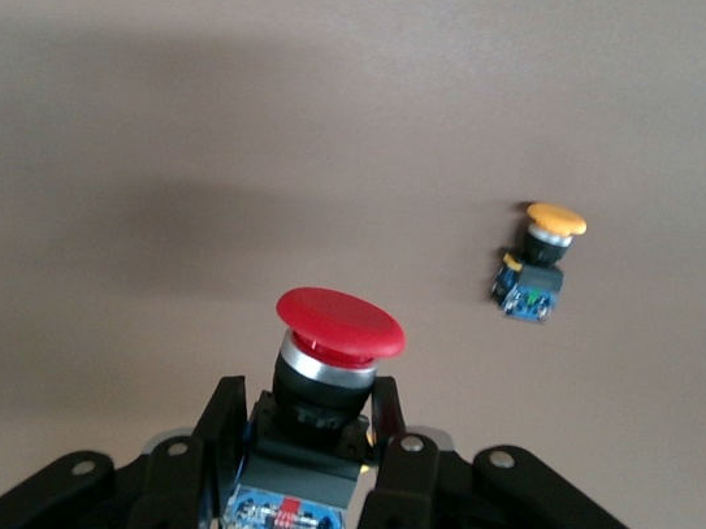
**From the image, estimate how long the red-capped button really is. (Unit: metres)**
0.038 metres

**Kindly provide the distance between the orange cap at x=541, y=252 and the red-capped button at x=339, y=322. (Unit: metres)**
0.226 metres

